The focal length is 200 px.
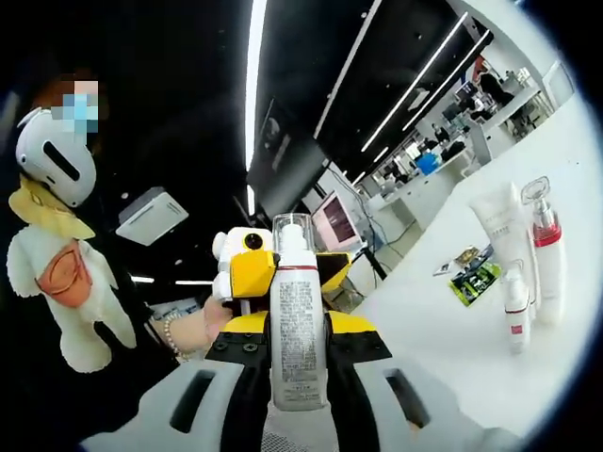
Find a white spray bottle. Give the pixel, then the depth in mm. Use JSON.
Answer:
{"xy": [298, 330], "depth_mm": 90}

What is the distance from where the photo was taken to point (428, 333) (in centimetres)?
25.7

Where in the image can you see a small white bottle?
[514, 307]

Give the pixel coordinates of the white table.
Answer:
[453, 349]

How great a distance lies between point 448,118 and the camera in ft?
11.666

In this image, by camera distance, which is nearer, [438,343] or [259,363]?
[259,363]

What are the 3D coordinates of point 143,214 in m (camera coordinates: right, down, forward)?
(-2.041, -0.163, 2.042)

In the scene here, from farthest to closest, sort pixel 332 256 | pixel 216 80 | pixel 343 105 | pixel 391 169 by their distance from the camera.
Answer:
pixel 391 169
pixel 343 105
pixel 216 80
pixel 332 256

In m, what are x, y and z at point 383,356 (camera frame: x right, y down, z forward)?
(0.033, 0.050, 0.060)

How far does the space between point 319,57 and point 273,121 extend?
7.490ft

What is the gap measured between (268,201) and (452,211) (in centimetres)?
89.0

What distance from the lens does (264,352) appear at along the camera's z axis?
6.9 centimetres

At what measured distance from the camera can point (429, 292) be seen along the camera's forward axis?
36.7 centimetres

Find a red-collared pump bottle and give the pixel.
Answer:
(544,253)

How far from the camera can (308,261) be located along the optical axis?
11.4 cm

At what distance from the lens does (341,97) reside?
298.3cm

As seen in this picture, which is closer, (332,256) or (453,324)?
(332,256)

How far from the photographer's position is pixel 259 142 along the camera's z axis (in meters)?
0.865

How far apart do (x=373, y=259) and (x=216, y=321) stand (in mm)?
813

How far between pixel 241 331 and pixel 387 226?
3.873 metres

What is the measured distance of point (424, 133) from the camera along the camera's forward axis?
15.041ft

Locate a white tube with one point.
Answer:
[500,239]
